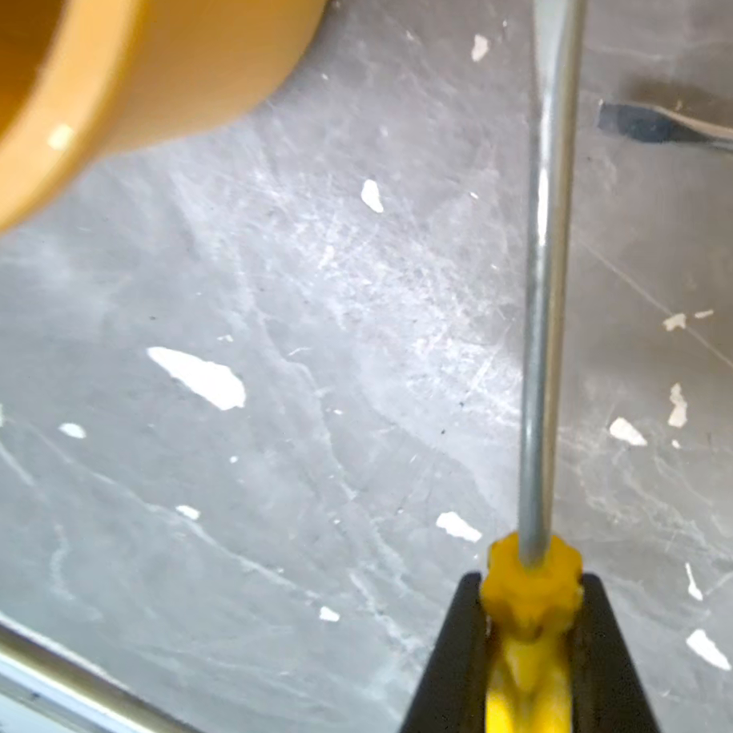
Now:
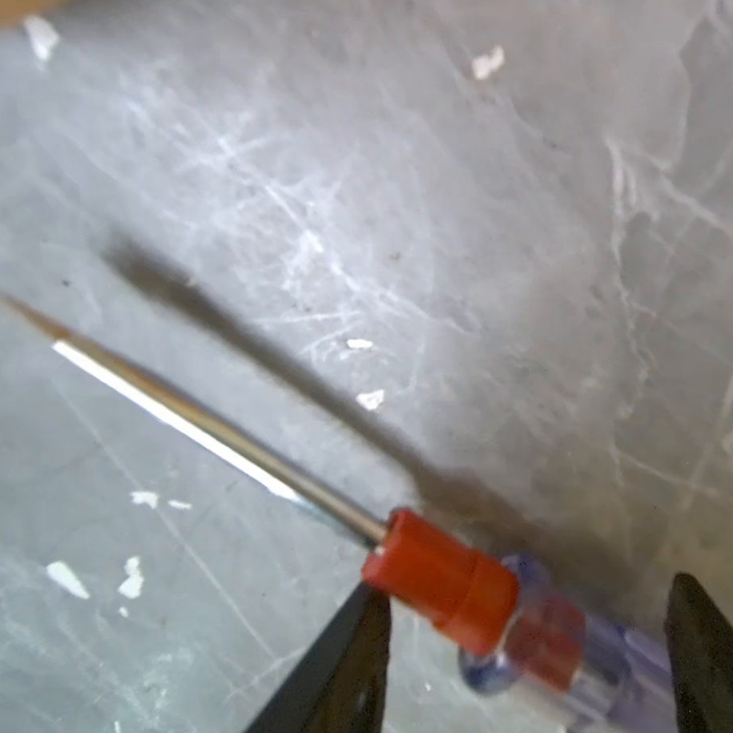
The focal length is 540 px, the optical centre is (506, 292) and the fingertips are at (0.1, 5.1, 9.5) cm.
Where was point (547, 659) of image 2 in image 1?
out of view
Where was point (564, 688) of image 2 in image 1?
out of view
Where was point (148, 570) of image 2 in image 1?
[689, 392]
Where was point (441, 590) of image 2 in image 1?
out of view
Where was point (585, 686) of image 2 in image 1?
out of view
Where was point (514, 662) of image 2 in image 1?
out of view
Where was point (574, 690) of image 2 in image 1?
out of view
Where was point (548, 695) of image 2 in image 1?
out of view
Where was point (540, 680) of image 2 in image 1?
out of view
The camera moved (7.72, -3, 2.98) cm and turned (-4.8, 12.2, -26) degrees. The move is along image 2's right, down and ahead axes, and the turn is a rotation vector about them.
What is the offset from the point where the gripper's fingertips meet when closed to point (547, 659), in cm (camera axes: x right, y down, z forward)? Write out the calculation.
Match in image 1: out of view, so can't triangulate
Depth by eye ≈ 8.7 cm
Right of the camera ≈ 0.7 cm
Down from the camera ≈ 5.5 cm
From the fingertips = (right, down, depth) − fingertips = (0.7, 5.5, 8.7) − (0.1, 5.1, 9.5) = (0.6, 0.4, -0.8) cm
Between the fingers? yes
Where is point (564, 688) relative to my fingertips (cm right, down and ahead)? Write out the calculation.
Match in image 1: out of view, so can't triangulate
Depth by eye ≈ 8.8 cm
Right of the camera ≈ 0.9 cm
Down from the camera ≈ 6.0 cm
From the fingertips = (right, down, depth) − fingertips = (0.9, 6.0, 8.8) − (0.1, 5.1, 9.5) = (0.8, 0.9, -0.7) cm
Between the fingers? yes
